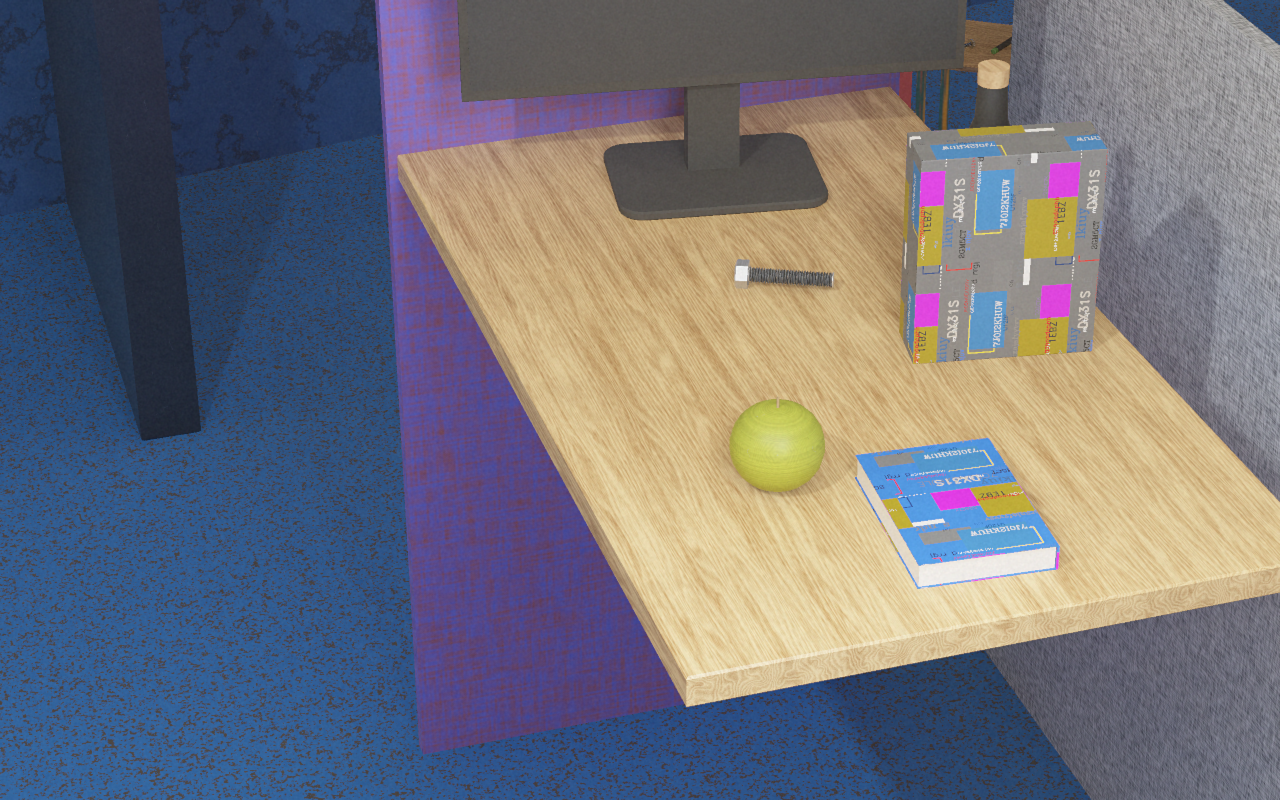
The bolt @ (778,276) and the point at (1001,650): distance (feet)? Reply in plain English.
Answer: approx 3.2 feet
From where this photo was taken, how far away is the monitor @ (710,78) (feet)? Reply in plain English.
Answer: It's 9.9 feet away.
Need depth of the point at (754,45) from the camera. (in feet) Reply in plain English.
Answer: 9.8 feet, roughly.
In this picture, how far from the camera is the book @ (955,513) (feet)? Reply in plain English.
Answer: Depth: 8.1 feet.
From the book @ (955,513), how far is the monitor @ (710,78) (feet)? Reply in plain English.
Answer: About 2.4 feet, straight-line.
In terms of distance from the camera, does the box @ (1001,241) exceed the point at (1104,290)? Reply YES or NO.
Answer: NO
